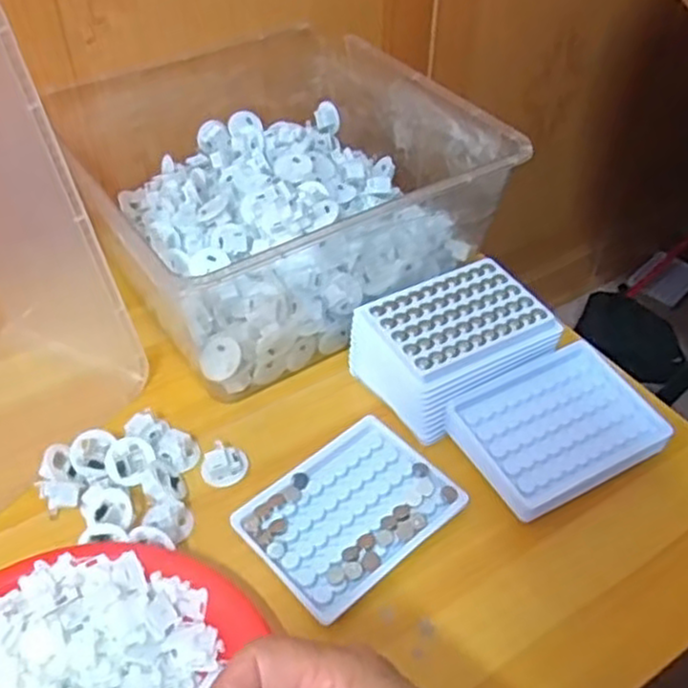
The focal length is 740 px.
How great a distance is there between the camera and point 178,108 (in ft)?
2.27

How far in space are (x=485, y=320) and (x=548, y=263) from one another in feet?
2.28

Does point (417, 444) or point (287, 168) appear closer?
point (417, 444)

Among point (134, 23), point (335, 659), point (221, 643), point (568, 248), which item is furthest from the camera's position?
point (568, 248)

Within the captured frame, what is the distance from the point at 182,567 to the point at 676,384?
0.98 m

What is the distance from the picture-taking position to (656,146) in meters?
1.28

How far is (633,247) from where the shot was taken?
4.454ft

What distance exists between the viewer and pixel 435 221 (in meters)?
0.62

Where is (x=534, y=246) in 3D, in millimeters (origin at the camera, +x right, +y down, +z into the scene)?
(303, -156, 1169)

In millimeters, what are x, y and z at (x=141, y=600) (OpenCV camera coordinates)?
(-118, 150, 431)

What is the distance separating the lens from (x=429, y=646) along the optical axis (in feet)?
1.42

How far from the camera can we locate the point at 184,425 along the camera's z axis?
548 mm

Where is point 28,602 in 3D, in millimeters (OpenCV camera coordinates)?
(-182, 149, 424)

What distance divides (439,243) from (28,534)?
380 mm

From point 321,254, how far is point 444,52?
38.3cm

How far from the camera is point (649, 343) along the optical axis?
122.8 centimetres

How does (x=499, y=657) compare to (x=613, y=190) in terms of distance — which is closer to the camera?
(x=499, y=657)

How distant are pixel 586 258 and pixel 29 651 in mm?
1044

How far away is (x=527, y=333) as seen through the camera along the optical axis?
0.54m

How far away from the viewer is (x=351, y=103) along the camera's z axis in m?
0.73

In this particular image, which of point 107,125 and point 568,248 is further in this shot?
point 568,248

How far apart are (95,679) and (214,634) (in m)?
0.07

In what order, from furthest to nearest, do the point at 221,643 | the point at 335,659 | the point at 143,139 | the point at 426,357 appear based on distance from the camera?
the point at 143,139, the point at 426,357, the point at 221,643, the point at 335,659
